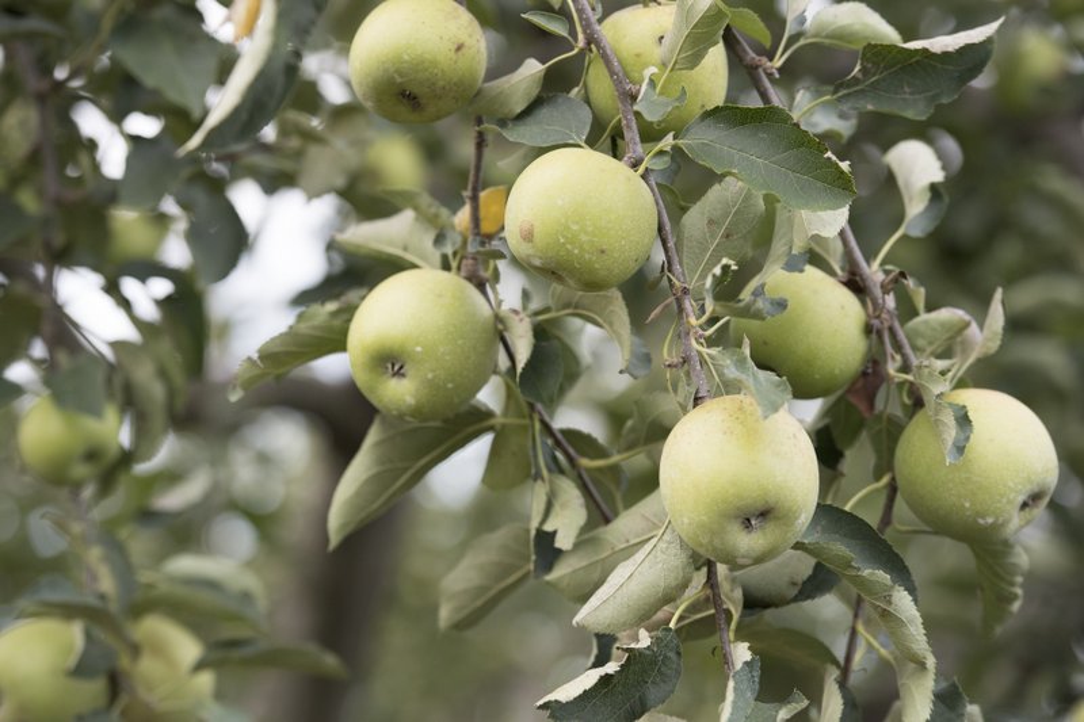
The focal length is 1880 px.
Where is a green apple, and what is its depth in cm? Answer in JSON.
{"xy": [739, 480], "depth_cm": 73.2}
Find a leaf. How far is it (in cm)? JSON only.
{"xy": [916, 73], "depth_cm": 89.8}
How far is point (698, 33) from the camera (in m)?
0.796
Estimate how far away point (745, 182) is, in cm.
79.3
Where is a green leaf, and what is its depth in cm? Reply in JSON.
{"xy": [768, 156], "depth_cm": 79.7}
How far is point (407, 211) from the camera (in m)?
0.939
